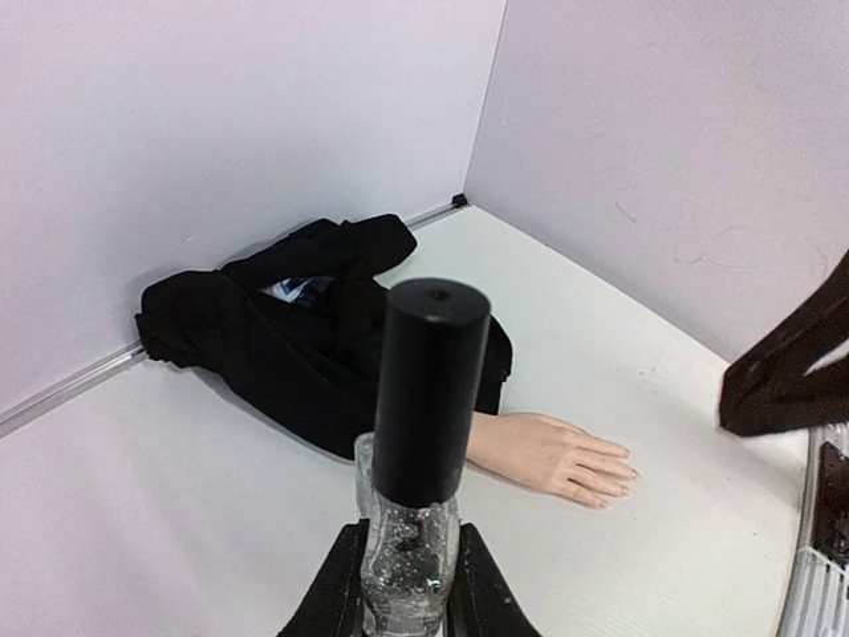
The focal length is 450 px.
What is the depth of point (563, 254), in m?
0.76
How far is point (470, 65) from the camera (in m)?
0.66
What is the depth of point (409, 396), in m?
0.06
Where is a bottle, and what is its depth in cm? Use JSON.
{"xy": [411, 461], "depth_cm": 6.5}
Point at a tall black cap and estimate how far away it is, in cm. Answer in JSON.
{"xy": [438, 319], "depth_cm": 5.7}
